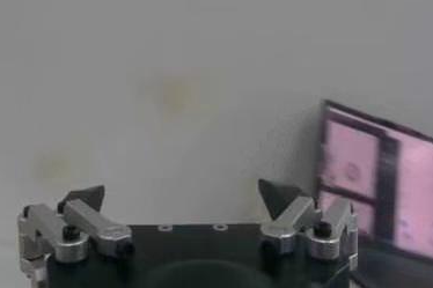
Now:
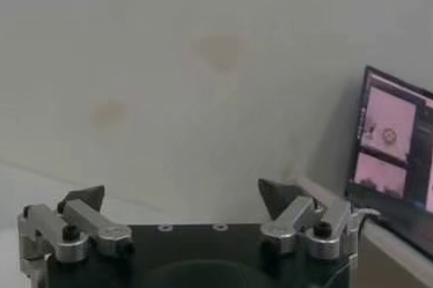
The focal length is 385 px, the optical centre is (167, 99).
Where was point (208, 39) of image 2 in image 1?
[159, 81]
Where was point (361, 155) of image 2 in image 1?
[324, 194]
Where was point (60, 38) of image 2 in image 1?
out of view
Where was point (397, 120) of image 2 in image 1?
[360, 154]
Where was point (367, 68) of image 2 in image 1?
[325, 102]
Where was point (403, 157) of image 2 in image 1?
[368, 193]
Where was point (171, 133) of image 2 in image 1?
[125, 182]
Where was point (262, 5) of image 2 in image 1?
[212, 43]
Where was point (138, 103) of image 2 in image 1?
[87, 152]
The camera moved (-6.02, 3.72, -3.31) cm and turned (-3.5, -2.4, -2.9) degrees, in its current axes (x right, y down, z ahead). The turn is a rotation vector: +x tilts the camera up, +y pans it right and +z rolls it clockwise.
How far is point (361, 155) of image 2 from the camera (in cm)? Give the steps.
Match in image 1: (324, 194)
Lens distortion: small
With the camera's turn undone = (324, 194) rotated by (3.5, 2.4, 2.9) degrees = (336, 179)
Disparity in x = 336 - 361 = -25 px
Pixels from centre = 336 - 167 = 169 px
Depth = (focal length * move right - pixels from centre * move ahead) / disparity = (385 * (-6.02) - 169 * (-3.31)) / (-25) = (-2317.7 - (-559.39)) / (-25) = -1758.31 / (-25) = 70.3 cm
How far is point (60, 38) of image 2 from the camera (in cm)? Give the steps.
Match in image 1: out of view, so can't triangulate
Depth by eye: about 66.5 cm
